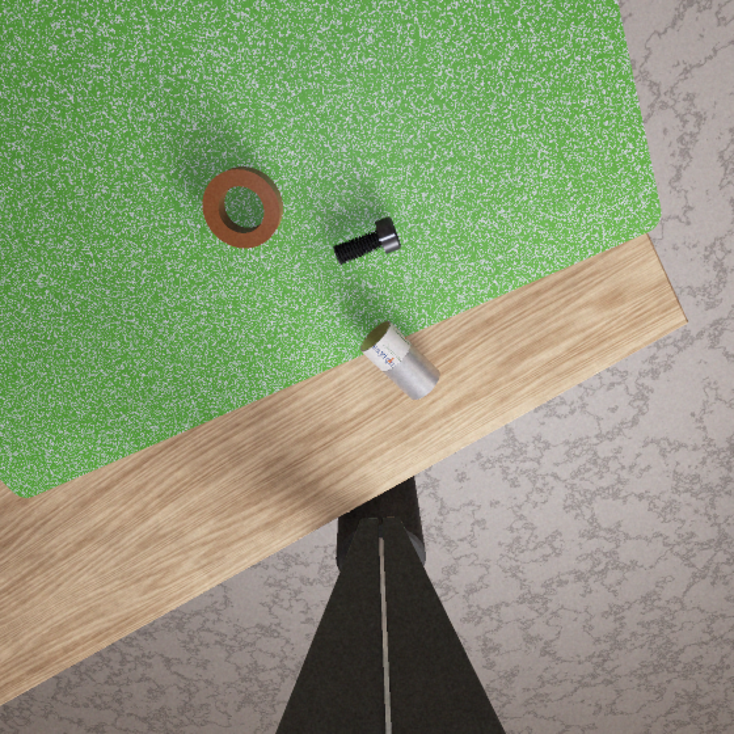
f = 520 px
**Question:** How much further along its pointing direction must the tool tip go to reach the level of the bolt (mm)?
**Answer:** 276 millimetres

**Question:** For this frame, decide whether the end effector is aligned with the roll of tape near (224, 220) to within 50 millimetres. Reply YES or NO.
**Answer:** NO

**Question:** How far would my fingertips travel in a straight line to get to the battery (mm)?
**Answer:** 274 millimetres

